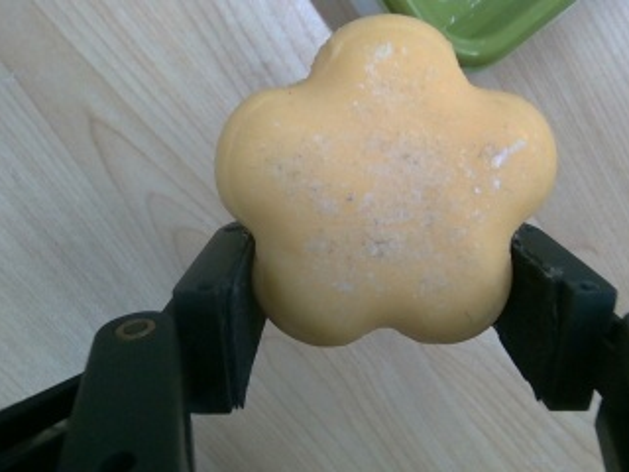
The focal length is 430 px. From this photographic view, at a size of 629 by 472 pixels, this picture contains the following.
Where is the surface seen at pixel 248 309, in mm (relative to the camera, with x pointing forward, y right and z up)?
(77, -11, -13)

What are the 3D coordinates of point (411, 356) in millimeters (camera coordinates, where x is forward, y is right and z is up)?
(167, 39, -48)

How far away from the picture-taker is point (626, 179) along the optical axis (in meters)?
0.167

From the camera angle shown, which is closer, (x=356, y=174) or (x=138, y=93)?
(x=356, y=174)

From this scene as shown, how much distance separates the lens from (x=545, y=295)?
0.228 feet

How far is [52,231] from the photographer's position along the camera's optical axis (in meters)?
0.155

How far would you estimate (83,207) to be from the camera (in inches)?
6.09

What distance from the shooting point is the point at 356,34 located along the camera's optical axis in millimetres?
63

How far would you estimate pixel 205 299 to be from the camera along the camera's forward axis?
0.218 feet

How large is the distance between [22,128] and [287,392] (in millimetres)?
130

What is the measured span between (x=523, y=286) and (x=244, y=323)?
0.168ft

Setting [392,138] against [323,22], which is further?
[323,22]

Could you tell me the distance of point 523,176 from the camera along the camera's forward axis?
65 mm

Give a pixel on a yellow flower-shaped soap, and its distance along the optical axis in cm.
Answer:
[386,187], 6.6 cm

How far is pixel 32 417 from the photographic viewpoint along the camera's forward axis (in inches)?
2.57

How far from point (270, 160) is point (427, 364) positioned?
0.431 feet

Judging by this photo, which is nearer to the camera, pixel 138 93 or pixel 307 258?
pixel 307 258
